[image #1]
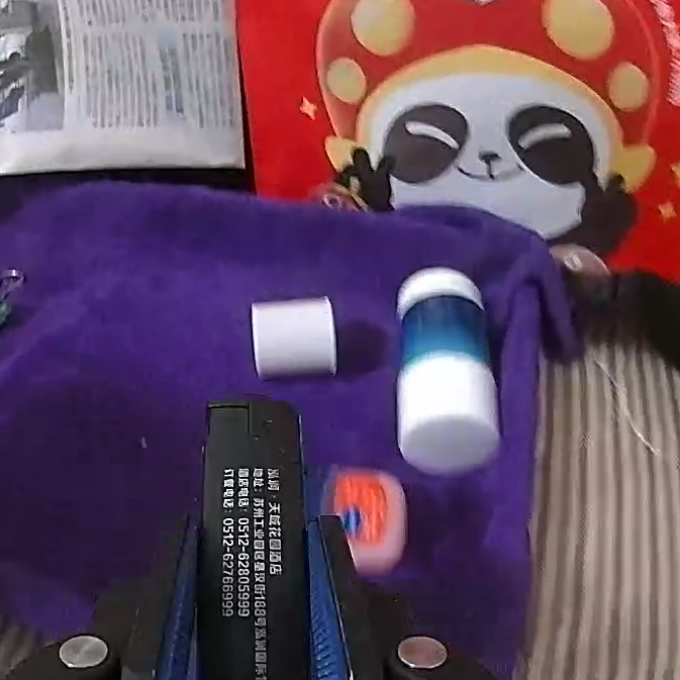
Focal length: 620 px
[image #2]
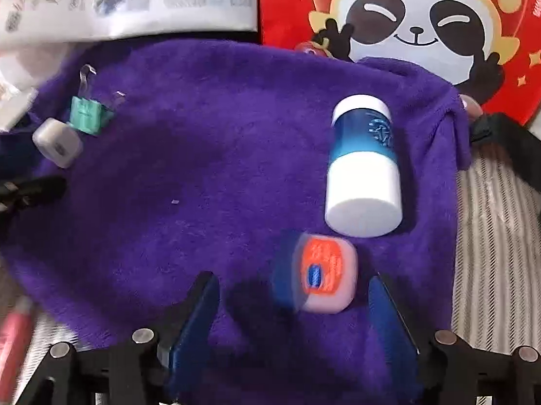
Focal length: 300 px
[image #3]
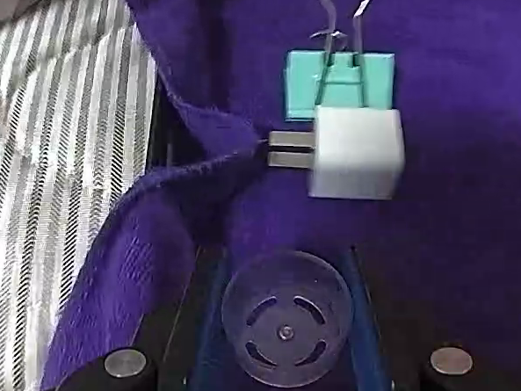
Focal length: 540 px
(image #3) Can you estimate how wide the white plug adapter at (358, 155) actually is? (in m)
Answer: The width across the white plug adapter at (358, 155) works out to 0.030 m.
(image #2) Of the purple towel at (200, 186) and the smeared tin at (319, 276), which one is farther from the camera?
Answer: Looking at the smeared tin at (319, 276) and the purple towel at (200, 186), the one further back is the purple towel.
